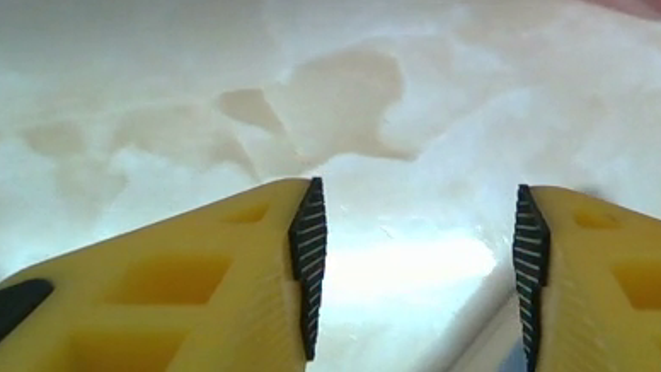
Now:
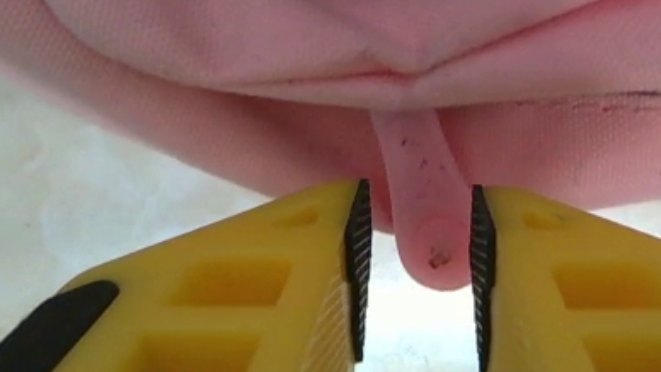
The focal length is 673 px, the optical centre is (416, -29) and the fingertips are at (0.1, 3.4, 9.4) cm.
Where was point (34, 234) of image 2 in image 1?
[257, 11]
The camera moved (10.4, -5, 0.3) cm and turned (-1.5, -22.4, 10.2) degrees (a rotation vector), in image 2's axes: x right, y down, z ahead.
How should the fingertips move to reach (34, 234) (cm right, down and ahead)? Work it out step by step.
Match in image 1: (257, 11)
Lens distortion: small
With the camera's turn undone = (257, 11) rotated by (1.5, 22.4, -10.2) degrees = (530, -3)
Parallax in x = 530 - 34 = 496 px
Pixels from centre = 530 - 416 = 114 px
Depth = (focal length * move right - pixels from centre * move ahead) / parallax = (673 * 10.4 - 114 * 0.3) / 496 = (6999.2 - 34.2) / 496 = 6965 / 496 = 14.0 cm
Right of the camera = (x - centre x) * depth / focal length = (34 - 416) * 14.0 / 673 = -7.9 cm
Down from the camera = (y - centre y) * depth / focal length = (234 - (-29)) * 14.0 / 673 = 5.5 cm
From the fingertips = (right, down, depth) - fingertips = (-7.9, 5.5, 14.0) - (0.1, 3.4, 9.4) = (-8.0, 2.1, 4.6) cm
Between the fingers? no
